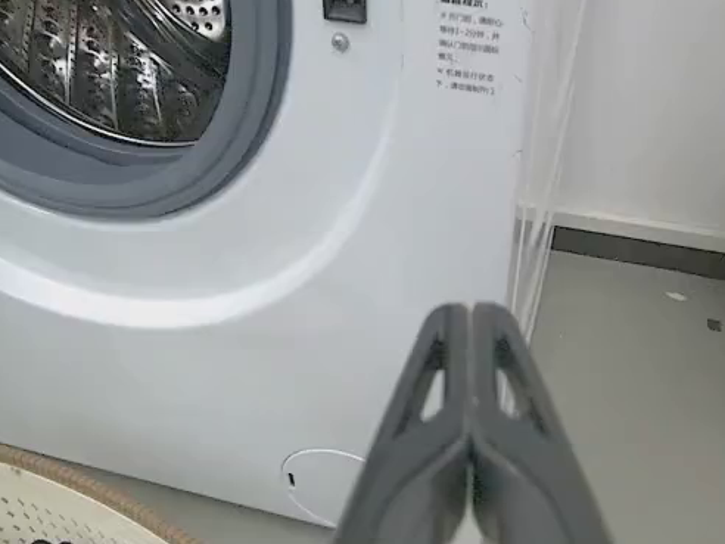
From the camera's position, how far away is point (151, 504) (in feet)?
2.301

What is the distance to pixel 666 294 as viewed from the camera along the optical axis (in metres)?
0.917

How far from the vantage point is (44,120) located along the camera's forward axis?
0.594 meters

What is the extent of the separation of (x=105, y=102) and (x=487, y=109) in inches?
14.84

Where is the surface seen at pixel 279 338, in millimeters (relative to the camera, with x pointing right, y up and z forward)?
(-56, -46, 509)

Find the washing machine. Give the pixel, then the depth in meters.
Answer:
(181, 350), 0.555 meters

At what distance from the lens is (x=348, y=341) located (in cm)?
48.7

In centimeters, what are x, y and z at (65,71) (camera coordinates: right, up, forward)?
(-23.8, 16.2, 62.1)

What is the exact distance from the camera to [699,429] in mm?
733

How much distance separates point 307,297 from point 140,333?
155 millimetres

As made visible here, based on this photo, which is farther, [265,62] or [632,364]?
[632,364]

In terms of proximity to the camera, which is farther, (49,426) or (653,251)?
(653,251)

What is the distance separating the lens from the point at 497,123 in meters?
0.359

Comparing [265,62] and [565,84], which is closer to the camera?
[265,62]

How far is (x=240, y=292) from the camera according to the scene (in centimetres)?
51.6

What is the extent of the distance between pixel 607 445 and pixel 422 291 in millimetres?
400

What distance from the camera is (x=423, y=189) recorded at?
1.306 feet

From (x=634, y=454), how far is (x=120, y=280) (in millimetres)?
516
